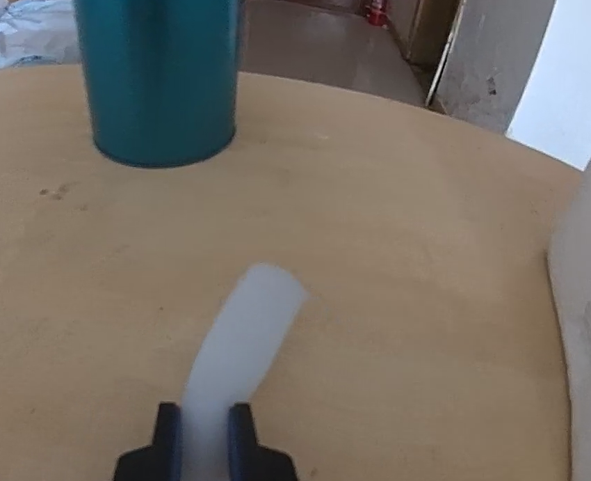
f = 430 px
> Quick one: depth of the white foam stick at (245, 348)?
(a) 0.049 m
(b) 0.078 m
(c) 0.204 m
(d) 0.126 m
(d) 0.126 m
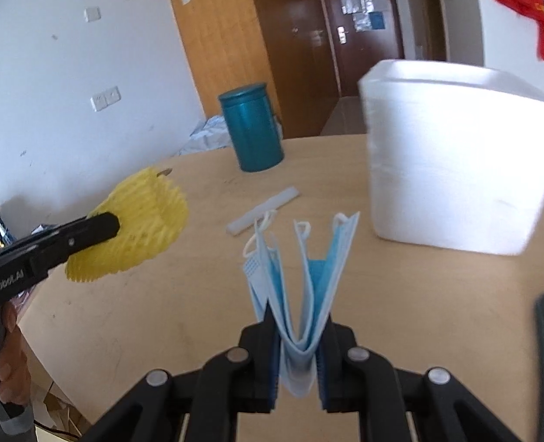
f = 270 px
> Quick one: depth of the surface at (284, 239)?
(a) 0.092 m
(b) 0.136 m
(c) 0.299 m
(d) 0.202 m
(c) 0.299 m
